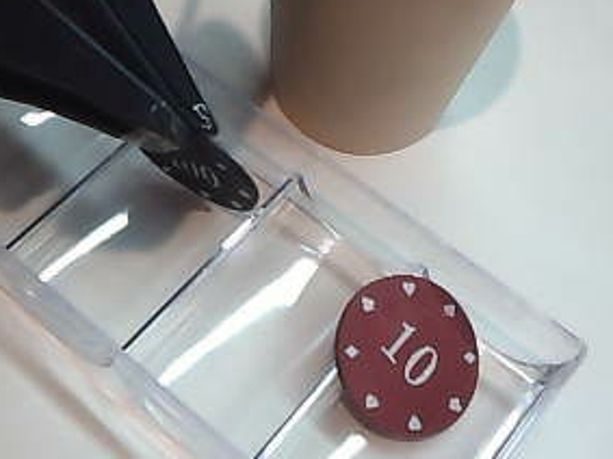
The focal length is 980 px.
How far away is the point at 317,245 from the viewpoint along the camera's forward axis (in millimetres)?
267

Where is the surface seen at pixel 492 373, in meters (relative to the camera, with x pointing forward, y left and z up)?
(0.256, -0.046, -0.036)

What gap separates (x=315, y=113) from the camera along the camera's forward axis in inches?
10.64

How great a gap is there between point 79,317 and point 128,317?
0.013 metres

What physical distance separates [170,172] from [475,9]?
0.084 meters

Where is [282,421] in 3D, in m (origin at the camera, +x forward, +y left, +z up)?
(0.243, 0.006, -0.047)

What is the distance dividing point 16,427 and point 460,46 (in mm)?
141

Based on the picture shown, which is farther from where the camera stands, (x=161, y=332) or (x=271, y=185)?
(x=271, y=185)

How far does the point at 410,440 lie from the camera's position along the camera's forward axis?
0.242 meters

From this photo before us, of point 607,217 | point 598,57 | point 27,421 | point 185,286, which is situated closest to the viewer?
point 27,421

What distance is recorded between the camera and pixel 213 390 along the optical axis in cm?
24.4

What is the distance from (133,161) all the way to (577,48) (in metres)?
0.142

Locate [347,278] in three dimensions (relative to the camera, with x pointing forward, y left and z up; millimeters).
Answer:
(264, -11, -13)

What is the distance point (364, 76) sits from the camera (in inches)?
9.73

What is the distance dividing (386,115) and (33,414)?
119mm

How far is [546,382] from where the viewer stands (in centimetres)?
25.7

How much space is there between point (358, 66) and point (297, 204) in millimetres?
47

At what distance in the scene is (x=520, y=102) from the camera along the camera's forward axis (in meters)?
0.299

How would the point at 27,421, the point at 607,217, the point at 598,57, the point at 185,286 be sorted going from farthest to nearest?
the point at 598,57
the point at 607,217
the point at 185,286
the point at 27,421

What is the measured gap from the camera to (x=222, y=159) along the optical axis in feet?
0.775

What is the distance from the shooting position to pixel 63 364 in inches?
9.54

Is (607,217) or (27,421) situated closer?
(27,421)

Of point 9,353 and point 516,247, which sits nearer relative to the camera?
point 9,353
